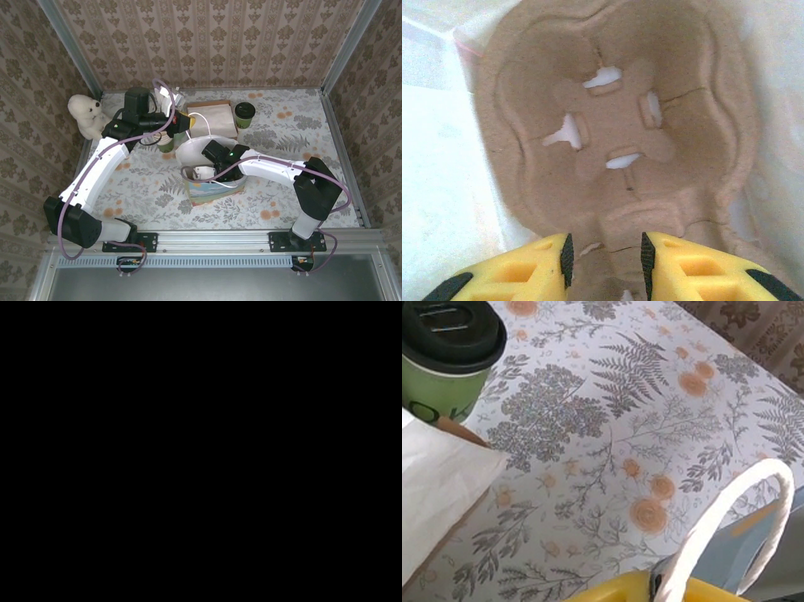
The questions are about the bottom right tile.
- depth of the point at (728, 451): 59 centimeters
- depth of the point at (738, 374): 69 centimeters
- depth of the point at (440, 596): 40 centimeters
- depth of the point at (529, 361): 56 centimeters
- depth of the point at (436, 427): 43 centimeters
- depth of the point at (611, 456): 53 centimeters
